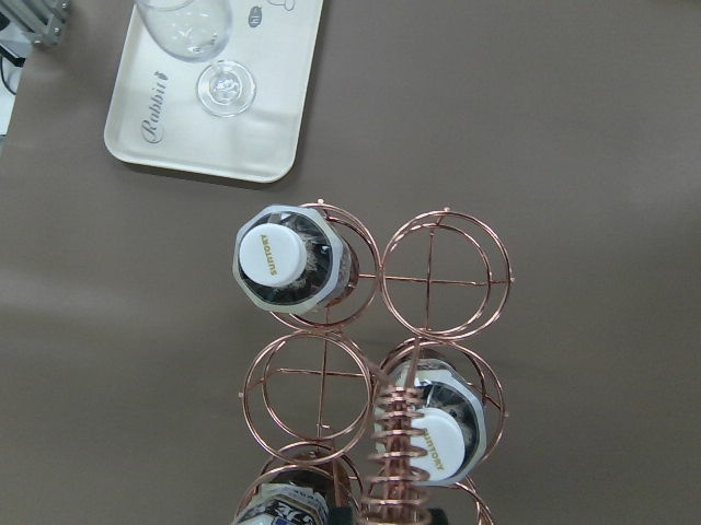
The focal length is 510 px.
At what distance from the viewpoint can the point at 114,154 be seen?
59.9 cm

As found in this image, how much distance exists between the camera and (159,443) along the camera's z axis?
0.56m

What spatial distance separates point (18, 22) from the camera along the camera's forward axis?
574 mm

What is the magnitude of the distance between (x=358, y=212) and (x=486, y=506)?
0.35 meters

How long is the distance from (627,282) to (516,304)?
12.7 cm

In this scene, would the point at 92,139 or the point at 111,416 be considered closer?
the point at 111,416

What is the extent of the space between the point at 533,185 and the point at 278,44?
348 mm

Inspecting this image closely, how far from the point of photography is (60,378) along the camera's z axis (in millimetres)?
570

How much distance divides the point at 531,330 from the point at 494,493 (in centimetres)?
18.0

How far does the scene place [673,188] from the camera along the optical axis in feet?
1.93

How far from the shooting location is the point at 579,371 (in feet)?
1.84

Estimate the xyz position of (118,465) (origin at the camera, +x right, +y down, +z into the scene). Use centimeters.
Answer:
(-25.4, 21.9, 55.6)

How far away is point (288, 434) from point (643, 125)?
0.54 m

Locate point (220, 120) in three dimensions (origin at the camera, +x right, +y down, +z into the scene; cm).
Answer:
(-15.5, -17.2, 60.5)

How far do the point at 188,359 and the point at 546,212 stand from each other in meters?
0.44

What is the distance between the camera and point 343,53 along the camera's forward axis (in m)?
0.61

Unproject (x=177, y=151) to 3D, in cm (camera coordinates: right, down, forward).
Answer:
(-20.3, -13.4, 59.9)

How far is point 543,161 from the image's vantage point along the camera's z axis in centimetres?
59.4

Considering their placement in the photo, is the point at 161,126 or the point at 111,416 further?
the point at 161,126

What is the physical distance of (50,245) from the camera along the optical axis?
590 millimetres
